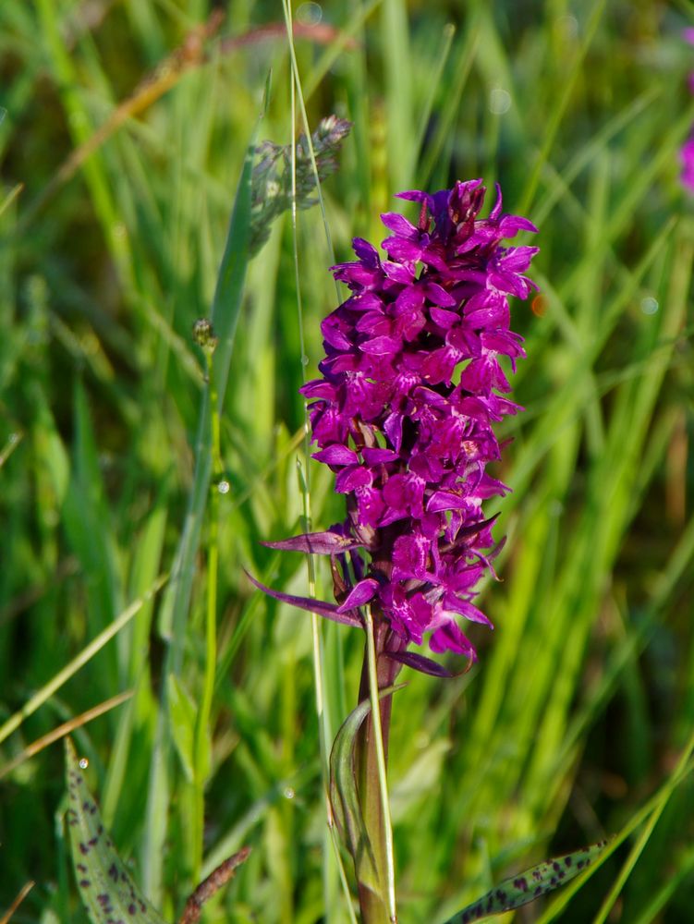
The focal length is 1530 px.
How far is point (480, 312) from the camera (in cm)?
23.8
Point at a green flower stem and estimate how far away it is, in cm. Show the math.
Location: (211, 621)
Endpoints: (196, 880), (211, 344)
Size in the image = √((211 − 196)² + (880 − 344)²) = 536 px
Actual size ≈ 9.7 cm
Distance from the camera = focal length × actual size / size in the image = 1530 × 9.7 / 536 = 27.7 cm
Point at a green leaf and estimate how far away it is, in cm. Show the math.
Location: (348, 787)
Endpoints: (352, 710), (359, 880)
Size in the image = √((359 − 352)² + (880 − 710)²) = 170 px
Actual size ≈ 2.8 cm
Distance from the camera = focal length × actual size / size in the image = 1530 × 2.8 / 170 = 25.2 cm
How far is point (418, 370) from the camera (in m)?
0.238
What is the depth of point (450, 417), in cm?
23.9
